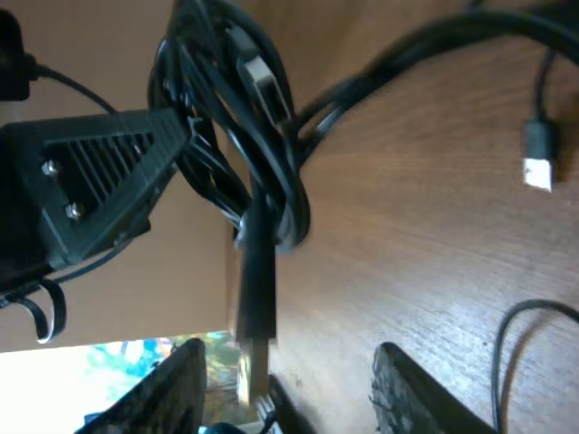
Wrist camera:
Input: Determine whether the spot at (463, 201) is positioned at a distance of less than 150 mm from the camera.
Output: No
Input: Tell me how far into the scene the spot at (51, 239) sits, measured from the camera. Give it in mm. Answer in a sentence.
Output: Looking through the camera, the spot at (51, 239) is about 173 mm away.
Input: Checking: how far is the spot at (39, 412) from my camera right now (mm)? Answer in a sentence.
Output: The spot at (39, 412) is at a depth of 2332 mm.
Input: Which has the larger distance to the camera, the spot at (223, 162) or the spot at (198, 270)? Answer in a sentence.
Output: Checking the spot at (223, 162) against the spot at (198, 270), the farther from the camera turns out to be the spot at (198, 270).
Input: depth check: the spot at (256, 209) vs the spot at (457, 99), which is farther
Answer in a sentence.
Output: Checking the spot at (256, 209) against the spot at (457, 99), the farther from the camera turns out to be the spot at (457, 99).
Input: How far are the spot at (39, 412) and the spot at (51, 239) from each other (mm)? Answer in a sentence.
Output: Measured in 3D, the distance from the spot at (39, 412) to the spot at (51, 239) is 2814 mm.
